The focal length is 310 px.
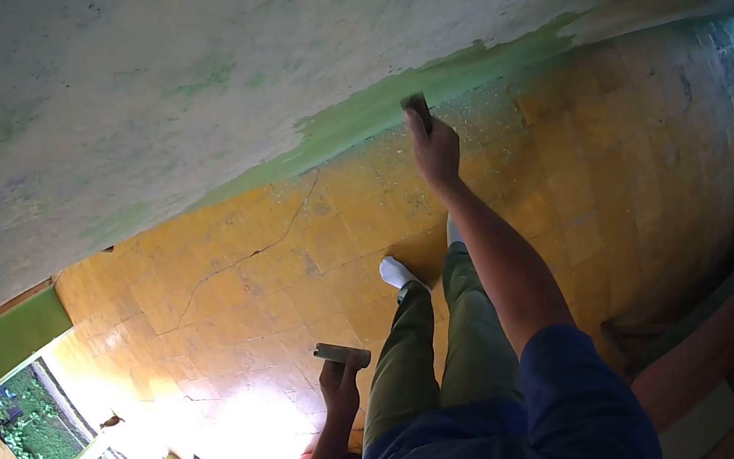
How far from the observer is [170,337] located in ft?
5.386

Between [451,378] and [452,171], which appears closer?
[452,171]

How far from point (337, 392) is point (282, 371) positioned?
4.149 feet

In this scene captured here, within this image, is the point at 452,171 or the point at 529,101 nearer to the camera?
the point at 452,171

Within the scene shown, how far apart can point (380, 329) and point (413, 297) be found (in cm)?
35.4

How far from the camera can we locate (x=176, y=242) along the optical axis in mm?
1377

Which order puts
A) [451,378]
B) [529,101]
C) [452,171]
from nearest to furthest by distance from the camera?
[452,171] → [451,378] → [529,101]

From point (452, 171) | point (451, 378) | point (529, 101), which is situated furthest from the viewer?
point (529, 101)

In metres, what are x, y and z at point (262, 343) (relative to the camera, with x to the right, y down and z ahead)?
(-0.540, 0.595, 1.472)

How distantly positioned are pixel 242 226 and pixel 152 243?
2.131 ft

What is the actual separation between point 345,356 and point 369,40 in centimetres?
44.5

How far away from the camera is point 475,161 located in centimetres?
105.2

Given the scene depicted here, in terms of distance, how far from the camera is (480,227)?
1.234 feet

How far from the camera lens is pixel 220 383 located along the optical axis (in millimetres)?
1658

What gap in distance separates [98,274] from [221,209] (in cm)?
147.9

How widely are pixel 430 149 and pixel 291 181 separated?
84.6cm

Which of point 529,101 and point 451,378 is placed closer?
point 451,378

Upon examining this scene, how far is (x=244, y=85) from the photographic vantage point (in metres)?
0.192

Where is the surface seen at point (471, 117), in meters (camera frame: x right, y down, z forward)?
(0.377, -0.394, 1.005)

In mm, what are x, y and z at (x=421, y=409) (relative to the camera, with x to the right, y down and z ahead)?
(121, 371, 557)

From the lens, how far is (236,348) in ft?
4.978

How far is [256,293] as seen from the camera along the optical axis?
53.99 inches

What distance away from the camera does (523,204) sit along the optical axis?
3.514 feet
